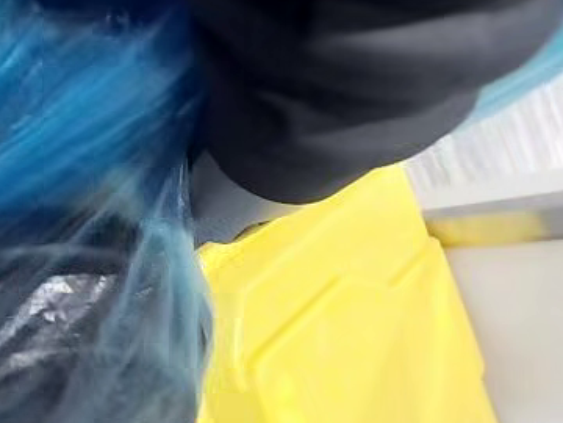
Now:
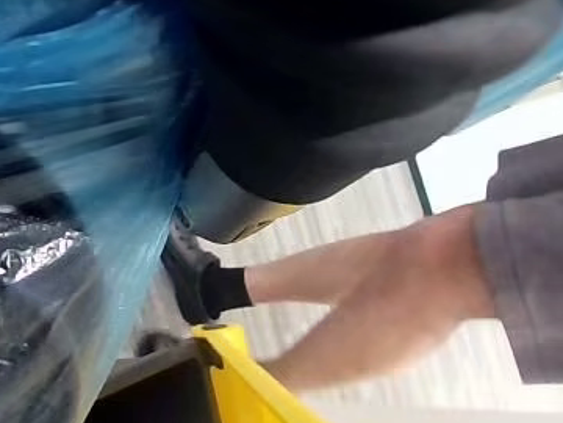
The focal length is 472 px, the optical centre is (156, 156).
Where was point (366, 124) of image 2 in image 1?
on the gripper
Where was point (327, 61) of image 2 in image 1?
on the gripper
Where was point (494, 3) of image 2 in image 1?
on the gripper
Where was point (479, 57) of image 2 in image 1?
on the gripper
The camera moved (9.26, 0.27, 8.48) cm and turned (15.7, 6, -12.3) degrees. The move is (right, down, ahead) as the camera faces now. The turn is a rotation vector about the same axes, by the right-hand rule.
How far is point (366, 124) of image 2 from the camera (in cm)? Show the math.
Same point in image 1: it moves with the camera, so can't triangulate
Depth by eye: about 7.8 cm
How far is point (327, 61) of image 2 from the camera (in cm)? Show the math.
Same point in image 1: it moves with the camera, so can't triangulate
Depth by eye: about 6.7 cm
